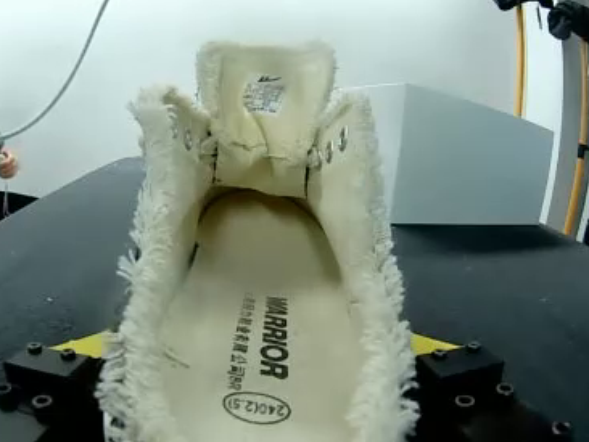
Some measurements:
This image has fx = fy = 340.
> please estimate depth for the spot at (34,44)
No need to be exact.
113 cm
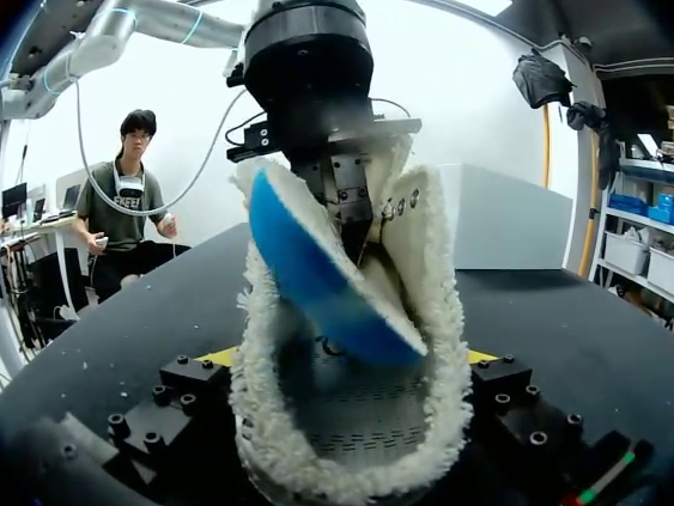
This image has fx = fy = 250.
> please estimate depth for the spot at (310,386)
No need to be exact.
10 cm
